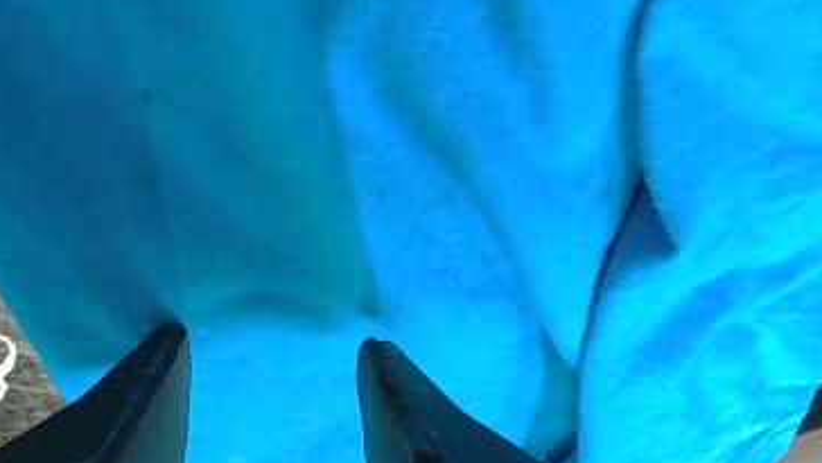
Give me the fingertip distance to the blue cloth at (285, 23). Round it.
Something like 6 centimeters.
